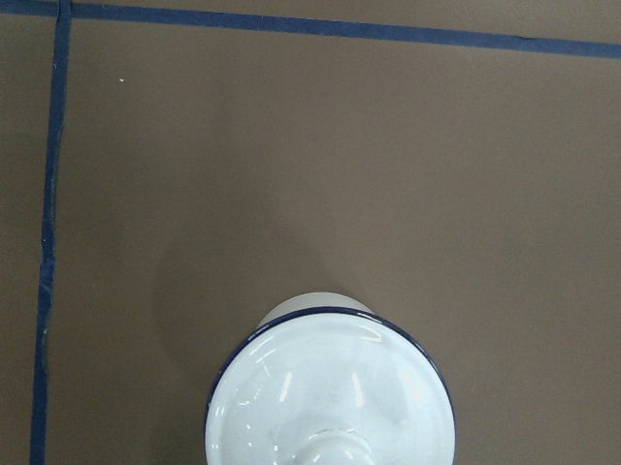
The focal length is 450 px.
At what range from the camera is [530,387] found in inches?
11.84

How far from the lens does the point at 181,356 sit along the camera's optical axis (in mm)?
297

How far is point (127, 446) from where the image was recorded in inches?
11.67

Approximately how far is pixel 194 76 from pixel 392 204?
0.15 m

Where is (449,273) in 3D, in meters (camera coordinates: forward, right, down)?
(0.299, 0.092, 0.026)

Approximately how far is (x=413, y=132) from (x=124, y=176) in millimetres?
192

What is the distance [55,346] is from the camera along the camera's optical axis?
0.968 ft

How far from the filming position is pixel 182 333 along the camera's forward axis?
296 mm

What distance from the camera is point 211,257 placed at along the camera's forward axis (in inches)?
11.66

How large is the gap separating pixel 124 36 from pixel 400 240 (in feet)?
0.74

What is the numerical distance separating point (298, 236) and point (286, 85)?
99 millimetres

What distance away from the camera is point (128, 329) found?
0.970ft

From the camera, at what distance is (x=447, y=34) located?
296 millimetres

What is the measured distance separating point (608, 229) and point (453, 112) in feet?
0.43

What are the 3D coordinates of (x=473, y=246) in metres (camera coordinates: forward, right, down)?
(0.299, 0.108, 0.008)

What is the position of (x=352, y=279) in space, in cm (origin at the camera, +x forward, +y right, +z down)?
(29.8, 2.8, 3.0)

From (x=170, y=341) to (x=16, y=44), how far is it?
0.22 metres

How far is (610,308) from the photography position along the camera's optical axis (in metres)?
0.30
